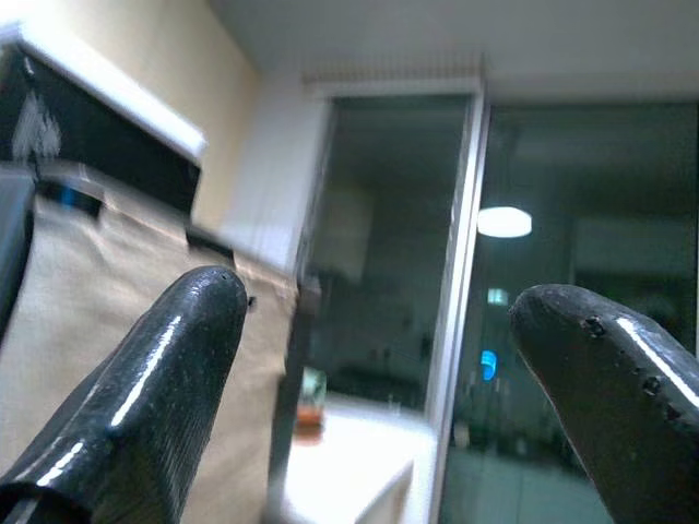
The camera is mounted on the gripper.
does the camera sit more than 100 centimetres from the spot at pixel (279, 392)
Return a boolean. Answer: false
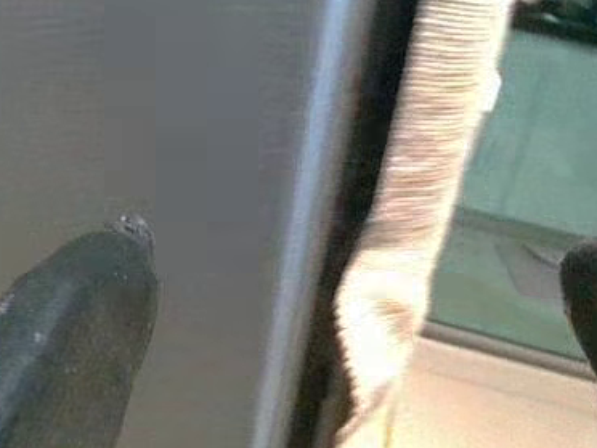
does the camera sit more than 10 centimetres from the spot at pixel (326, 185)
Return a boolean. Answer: true
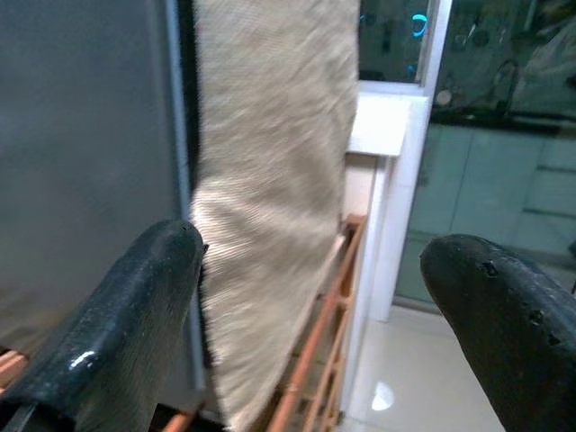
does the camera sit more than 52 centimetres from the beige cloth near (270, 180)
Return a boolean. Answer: false
